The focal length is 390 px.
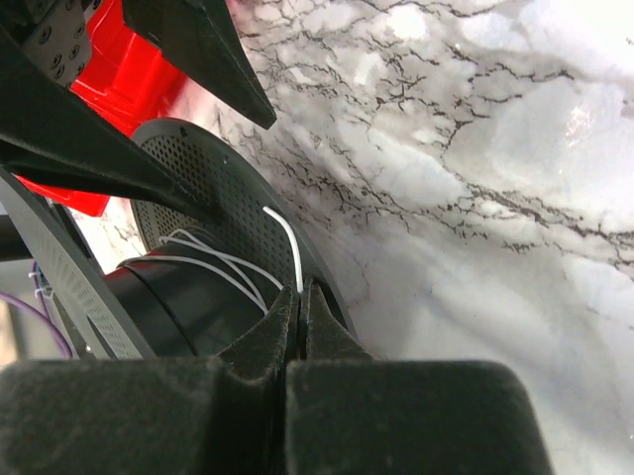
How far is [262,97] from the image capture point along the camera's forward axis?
0.177m

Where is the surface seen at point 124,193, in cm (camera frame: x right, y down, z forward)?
(-8.4, -2.0, 16.5)

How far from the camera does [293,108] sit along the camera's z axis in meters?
0.223

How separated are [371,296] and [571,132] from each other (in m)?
0.112

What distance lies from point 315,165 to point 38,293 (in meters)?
0.586

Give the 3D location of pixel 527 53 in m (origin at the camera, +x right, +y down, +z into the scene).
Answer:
(0.078, -0.070, 0.144)

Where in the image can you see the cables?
(294, 243)

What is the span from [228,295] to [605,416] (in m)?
0.156

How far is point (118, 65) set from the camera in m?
0.290

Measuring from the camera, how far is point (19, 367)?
3.4cm

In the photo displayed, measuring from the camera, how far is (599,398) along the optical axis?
5.54 inches

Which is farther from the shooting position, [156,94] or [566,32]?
[156,94]

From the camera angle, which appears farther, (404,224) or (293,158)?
(293,158)

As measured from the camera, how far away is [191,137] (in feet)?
0.534

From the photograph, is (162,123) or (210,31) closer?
(210,31)

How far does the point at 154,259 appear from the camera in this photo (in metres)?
0.186

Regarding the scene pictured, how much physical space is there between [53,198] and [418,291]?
12.82 inches

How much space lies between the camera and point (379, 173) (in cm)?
19.1
